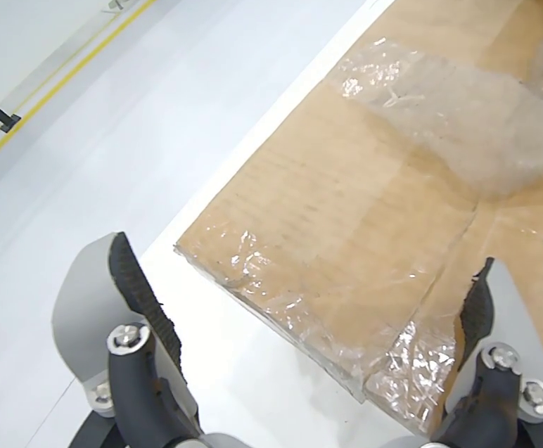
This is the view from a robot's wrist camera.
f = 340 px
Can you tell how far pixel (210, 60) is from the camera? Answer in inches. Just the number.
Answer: 74.6
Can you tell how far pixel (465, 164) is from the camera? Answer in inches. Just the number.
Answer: 5.3
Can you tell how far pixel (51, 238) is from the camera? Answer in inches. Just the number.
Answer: 62.7
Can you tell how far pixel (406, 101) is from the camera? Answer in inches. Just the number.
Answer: 6.3
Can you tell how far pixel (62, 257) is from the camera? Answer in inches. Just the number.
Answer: 59.0
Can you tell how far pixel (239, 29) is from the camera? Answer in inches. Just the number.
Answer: 77.4
